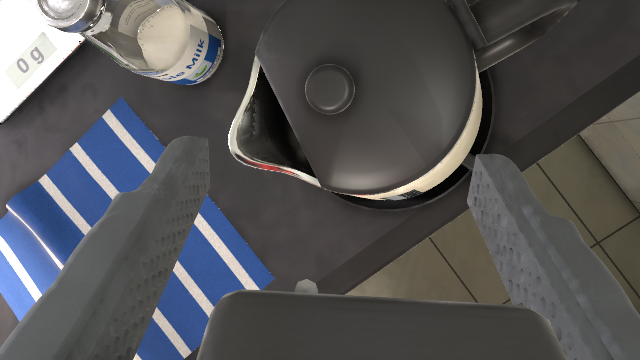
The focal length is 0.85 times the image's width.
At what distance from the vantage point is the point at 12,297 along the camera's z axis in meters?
0.581

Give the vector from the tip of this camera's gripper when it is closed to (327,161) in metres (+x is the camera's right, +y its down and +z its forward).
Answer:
(-0.002, -0.007, 0.115)

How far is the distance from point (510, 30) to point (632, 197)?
1077 mm

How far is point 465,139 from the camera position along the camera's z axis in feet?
1.055

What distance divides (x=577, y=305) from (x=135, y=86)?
20.07 inches

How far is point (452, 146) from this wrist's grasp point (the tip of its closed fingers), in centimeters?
12.3

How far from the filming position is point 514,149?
0.475 meters

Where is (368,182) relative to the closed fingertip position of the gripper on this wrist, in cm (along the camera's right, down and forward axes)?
(1.9, 0.4, 11.3)

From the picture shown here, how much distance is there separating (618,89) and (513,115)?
0.282 ft

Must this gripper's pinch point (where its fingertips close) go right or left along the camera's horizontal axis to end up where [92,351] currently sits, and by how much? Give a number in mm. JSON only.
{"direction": "left", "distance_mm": 42}

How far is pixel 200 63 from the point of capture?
1.576 ft

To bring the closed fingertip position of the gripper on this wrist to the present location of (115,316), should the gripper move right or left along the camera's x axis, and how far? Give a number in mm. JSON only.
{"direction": "left", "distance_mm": 42}

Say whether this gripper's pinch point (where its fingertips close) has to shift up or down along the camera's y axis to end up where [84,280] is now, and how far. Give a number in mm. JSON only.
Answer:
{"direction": "down", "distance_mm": 22}

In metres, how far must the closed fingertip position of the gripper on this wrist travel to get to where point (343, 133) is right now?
0.112

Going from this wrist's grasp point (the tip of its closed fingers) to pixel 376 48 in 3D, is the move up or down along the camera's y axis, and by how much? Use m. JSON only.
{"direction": "up", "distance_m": 0.063}

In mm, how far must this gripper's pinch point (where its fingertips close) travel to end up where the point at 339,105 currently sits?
97

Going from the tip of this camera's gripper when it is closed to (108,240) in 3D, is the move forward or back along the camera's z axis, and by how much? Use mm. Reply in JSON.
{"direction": "back", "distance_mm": 57}

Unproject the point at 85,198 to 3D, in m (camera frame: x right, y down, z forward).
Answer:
(-0.241, 0.019, 0.558)

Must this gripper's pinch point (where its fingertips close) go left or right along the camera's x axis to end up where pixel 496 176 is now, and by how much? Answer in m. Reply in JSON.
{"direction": "right", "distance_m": 0.043}

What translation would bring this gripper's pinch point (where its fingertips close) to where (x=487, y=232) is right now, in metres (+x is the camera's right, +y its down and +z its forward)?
(0.039, 0.017, -0.021)
